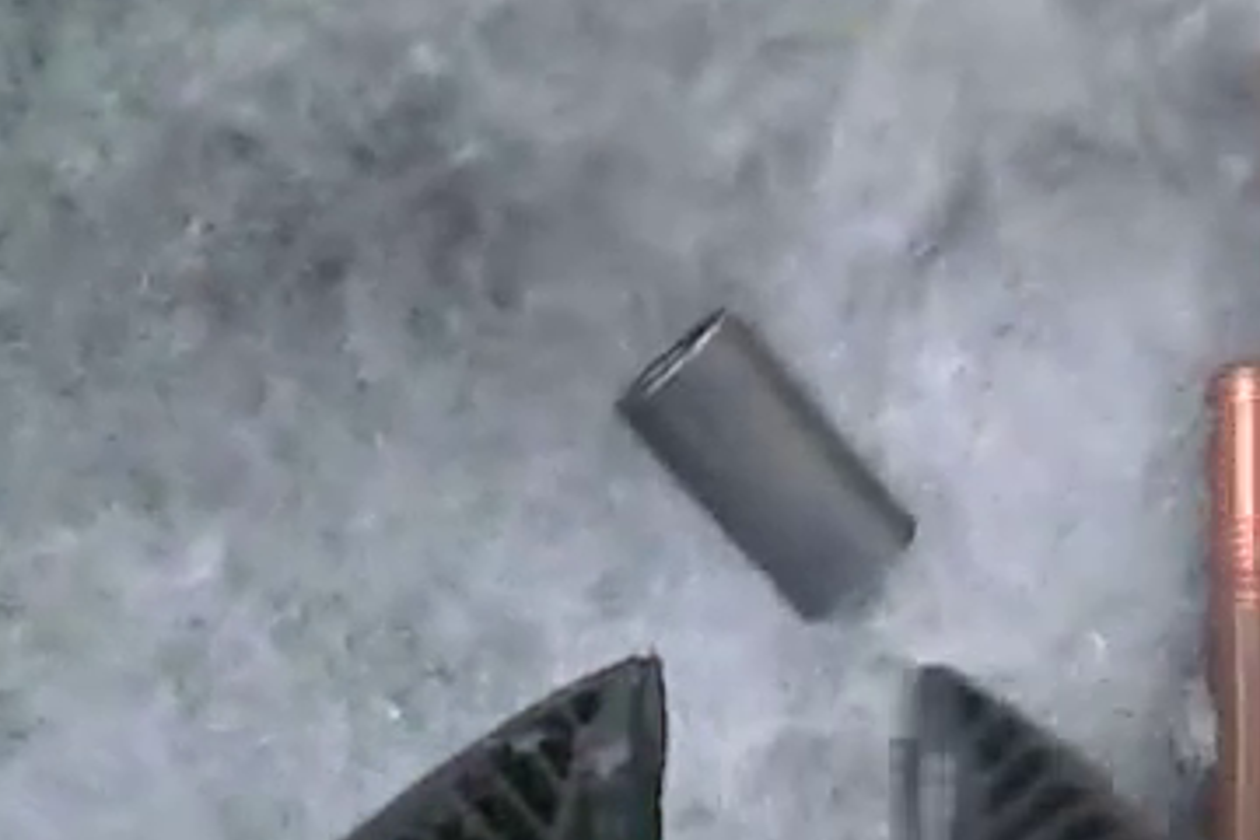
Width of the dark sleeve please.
1.8 cm
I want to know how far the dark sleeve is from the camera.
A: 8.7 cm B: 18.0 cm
B
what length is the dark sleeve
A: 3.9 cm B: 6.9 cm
A
